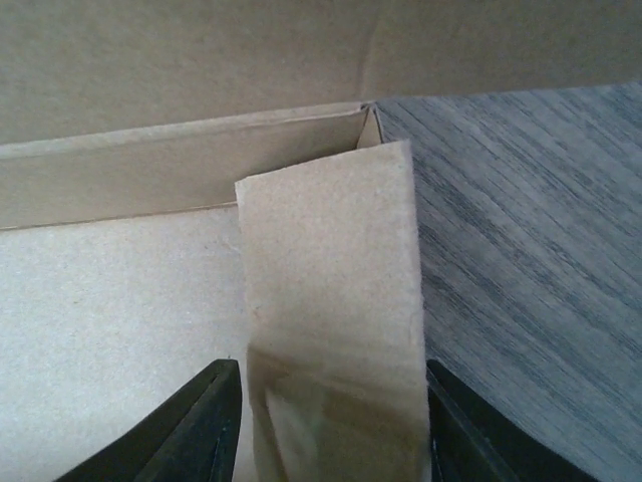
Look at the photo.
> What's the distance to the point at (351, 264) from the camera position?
7.2 centimeters
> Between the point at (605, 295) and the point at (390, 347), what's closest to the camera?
the point at (390, 347)
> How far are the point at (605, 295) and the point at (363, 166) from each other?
9.5 centimeters
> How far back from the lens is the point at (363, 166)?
6.9 centimeters
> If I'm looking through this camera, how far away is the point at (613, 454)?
11.5 centimeters
